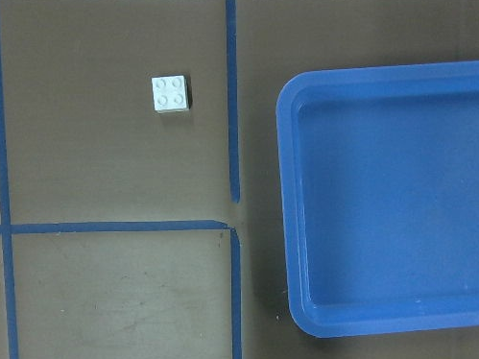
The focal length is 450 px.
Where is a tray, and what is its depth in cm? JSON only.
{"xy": [419, 170], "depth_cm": 47.1}
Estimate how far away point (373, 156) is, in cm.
46.9
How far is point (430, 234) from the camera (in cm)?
47.7
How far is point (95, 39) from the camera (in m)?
0.455
